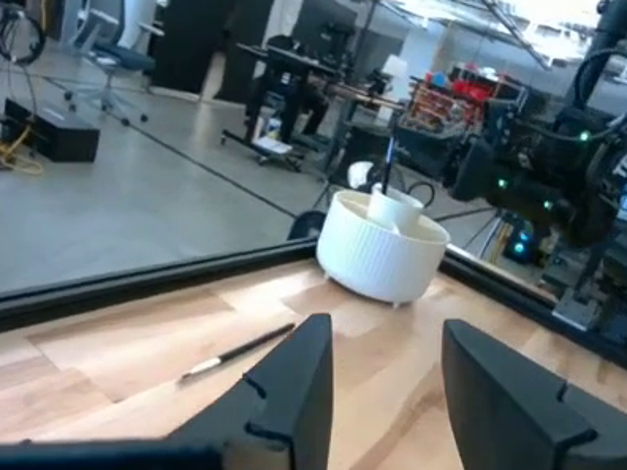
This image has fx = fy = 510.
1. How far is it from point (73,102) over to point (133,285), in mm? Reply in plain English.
About 3508 millimeters.
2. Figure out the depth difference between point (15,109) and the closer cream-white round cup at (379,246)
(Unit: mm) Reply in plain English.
Around 2358 millimeters, I think.
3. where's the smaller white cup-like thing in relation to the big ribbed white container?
it's sitting inside the big ribbed white container.
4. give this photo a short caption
robot gripper over a wooden table
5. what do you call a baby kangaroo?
a joey
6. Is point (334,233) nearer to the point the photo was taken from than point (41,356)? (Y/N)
N
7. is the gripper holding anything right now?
no, its jaws are open and nothing is between them.
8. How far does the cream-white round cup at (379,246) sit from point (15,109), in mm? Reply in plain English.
~2945 millimeters
